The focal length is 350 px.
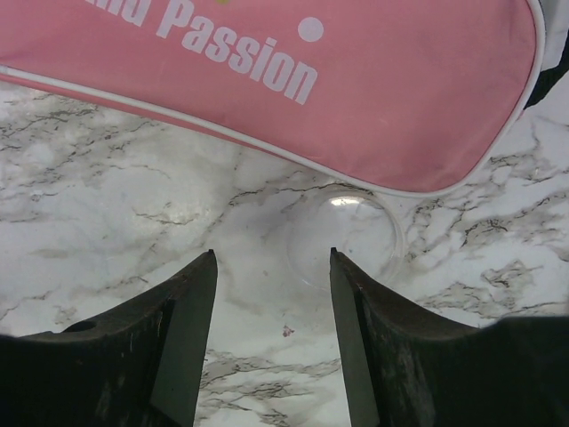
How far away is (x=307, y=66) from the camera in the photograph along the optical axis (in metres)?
0.143

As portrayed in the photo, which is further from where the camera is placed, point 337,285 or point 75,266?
point 75,266

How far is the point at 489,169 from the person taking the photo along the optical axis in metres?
0.182

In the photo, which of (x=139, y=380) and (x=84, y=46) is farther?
(x=84, y=46)

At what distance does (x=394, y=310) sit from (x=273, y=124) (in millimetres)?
95

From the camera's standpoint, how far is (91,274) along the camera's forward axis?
193 millimetres

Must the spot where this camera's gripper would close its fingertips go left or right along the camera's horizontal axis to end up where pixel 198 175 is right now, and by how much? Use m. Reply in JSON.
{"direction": "left", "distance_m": 0.038}

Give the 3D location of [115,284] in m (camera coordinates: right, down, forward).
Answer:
(-0.097, 0.039, 0.196)

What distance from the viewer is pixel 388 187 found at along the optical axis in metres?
0.160

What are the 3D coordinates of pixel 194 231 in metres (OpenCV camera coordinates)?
(-0.049, 0.009, 0.187)

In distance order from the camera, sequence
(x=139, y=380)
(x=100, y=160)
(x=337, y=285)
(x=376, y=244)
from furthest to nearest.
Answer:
1. (x=376, y=244)
2. (x=100, y=160)
3. (x=337, y=285)
4. (x=139, y=380)

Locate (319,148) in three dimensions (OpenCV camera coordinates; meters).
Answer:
(0.014, -0.029, 0.153)

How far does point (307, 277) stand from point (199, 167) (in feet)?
0.279

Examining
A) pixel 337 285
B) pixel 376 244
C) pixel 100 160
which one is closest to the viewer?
pixel 337 285

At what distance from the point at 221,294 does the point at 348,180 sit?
0.099 meters

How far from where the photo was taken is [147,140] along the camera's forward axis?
16.9cm

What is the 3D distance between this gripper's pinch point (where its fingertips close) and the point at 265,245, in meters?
0.043

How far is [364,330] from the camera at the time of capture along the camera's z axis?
0.276 feet

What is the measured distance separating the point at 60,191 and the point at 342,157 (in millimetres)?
142

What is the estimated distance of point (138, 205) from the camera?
0.180 m

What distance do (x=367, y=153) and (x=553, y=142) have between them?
0.105 meters

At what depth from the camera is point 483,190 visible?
18.6 centimetres

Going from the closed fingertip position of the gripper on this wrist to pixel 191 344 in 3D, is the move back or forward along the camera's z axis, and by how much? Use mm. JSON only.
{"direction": "back", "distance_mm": 39}

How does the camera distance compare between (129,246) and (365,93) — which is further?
(129,246)

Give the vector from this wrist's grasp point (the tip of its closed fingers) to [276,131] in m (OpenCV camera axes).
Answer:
(0.001, -0.056, 0.000)

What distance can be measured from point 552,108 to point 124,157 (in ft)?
0.701

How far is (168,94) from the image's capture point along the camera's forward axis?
0.474 ft
